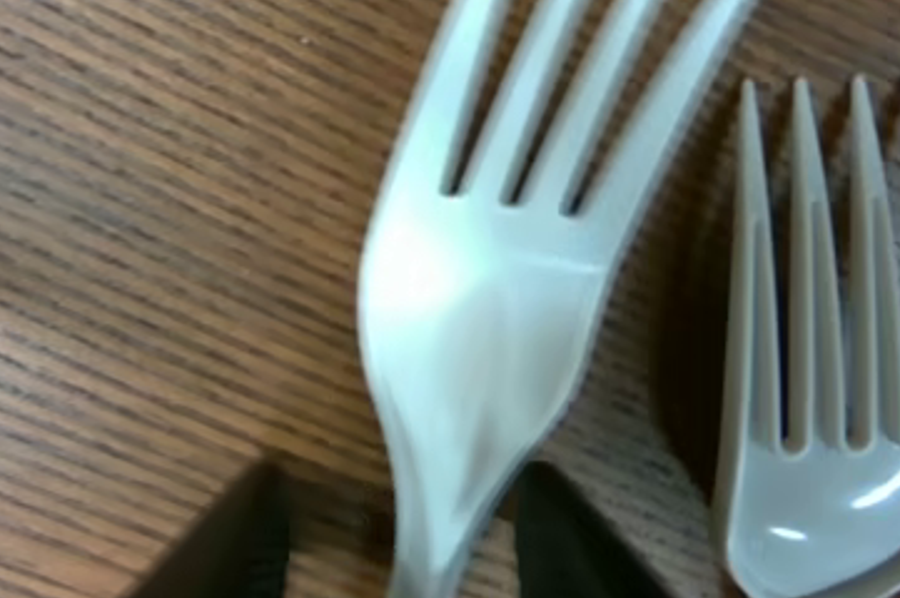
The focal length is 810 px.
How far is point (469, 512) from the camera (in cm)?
9.2
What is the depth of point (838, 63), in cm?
8.7
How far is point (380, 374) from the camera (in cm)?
8.7
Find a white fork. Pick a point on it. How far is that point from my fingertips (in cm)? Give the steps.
Where the fingertips would meet: pixel (401, 500), depth ≈ 9.5 cm
White fork: pixel (489, 262), depth ≈ 8.4 cm
Forward = object depth - fingertip depth = 8.4 - 9.5 = -1.1 cm
Right of the fingertips ≈ 0.9 cm
Down from the fingertips ≈ -2.9 cm
Distance = √(forward² + right² + down²) = √((-1.1)² + 0.9² + (-2.9)²) = 3.2 cm
